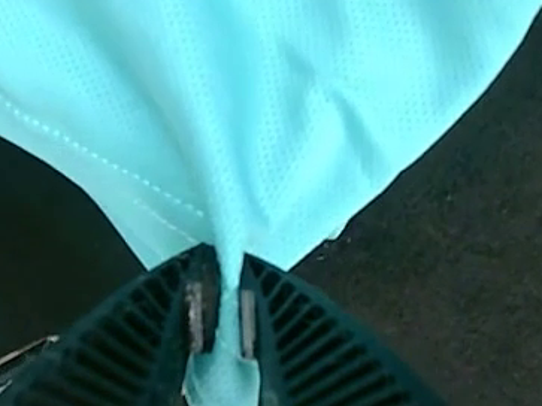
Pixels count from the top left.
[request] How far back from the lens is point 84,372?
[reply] About 9.6 centimetres from the camera.
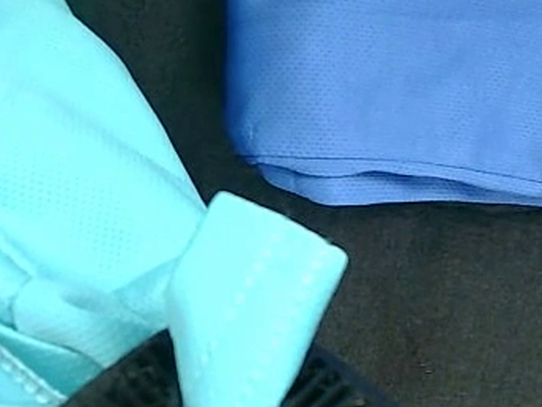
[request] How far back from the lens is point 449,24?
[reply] About 19.8 centimetres from the camera.
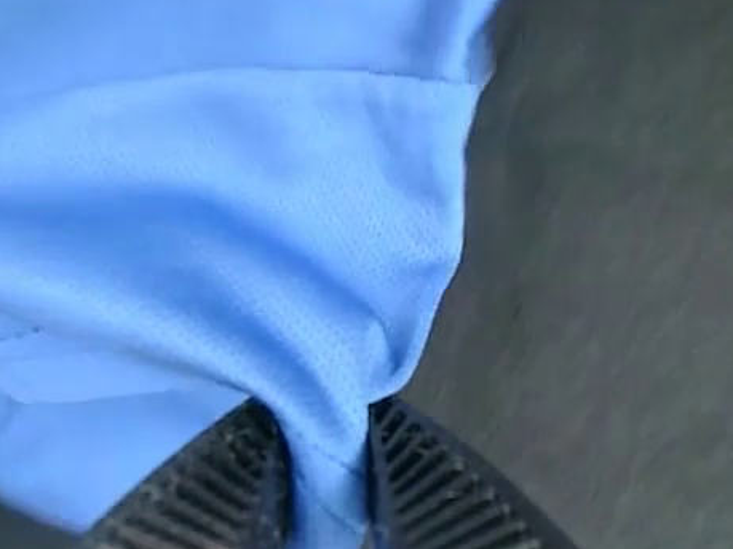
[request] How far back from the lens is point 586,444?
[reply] About 23.6 centimetres from the camera.
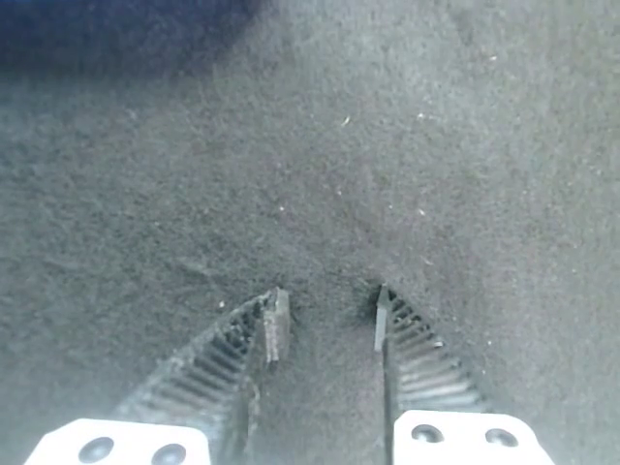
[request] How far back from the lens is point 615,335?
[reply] About 14.2 centimetres from the camera.
